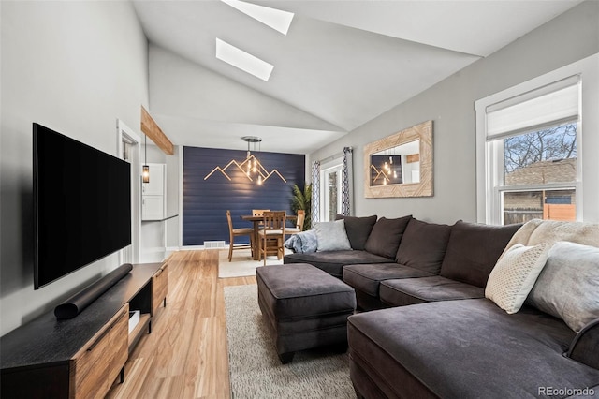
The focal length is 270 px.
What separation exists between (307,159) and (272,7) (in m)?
5.07

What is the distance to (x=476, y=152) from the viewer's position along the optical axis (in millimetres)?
2639

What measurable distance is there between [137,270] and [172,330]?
67 cm

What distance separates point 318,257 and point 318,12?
2.44 meters

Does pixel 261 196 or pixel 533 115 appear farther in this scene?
pixel 261 196

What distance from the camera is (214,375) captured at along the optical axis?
69.5 inches

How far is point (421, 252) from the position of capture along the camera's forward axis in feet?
8.75

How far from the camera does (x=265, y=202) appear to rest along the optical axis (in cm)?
712

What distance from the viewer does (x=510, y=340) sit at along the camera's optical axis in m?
1.16

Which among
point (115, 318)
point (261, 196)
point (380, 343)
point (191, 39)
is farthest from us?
point (261, 196)

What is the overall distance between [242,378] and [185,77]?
441 cm

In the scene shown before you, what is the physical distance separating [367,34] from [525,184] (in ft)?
6.63

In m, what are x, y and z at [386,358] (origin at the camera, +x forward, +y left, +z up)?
(1.20, -0.38, -0.69)

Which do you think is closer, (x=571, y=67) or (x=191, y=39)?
(x=571, y=67)

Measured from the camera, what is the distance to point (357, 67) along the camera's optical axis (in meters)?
3.29

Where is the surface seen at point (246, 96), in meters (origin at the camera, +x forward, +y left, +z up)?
(4.73, 0.91, 1.78)

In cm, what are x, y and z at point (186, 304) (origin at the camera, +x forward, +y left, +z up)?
(300, 124, -115)

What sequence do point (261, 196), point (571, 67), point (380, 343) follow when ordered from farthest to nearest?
point (261, 196) > point (571, 67) > point (380, 343)

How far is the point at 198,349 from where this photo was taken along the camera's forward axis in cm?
207

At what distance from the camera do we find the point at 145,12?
11.6ft

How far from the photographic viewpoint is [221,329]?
7.93ft

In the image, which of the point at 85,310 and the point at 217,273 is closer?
the point at 85,310

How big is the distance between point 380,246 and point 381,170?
1317 mm
